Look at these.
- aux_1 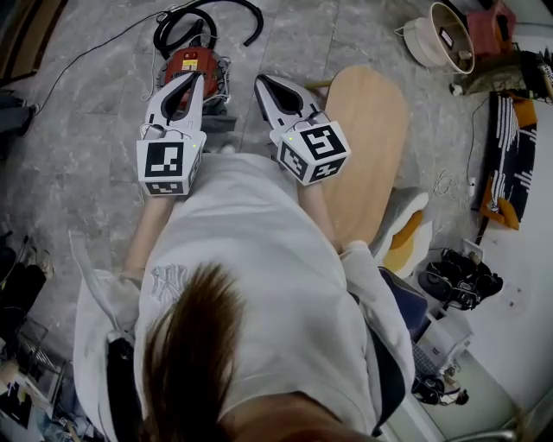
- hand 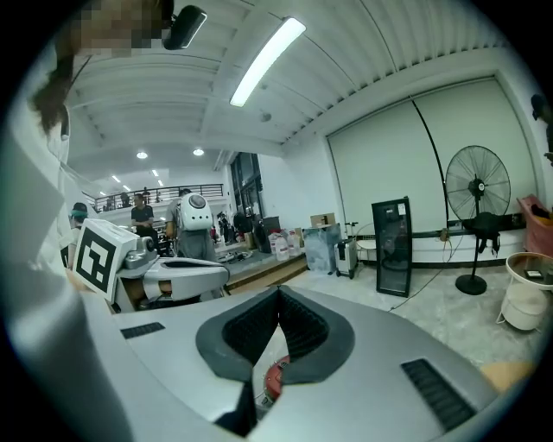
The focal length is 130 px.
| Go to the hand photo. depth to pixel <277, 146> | 3.1 meters. |
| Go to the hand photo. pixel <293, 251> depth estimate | 2.9 meters. |
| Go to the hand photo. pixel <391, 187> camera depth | 1.7 meters. |
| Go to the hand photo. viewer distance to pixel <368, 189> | 2.0 meters. |
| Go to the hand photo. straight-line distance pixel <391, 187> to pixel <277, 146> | 2.8 meters. |
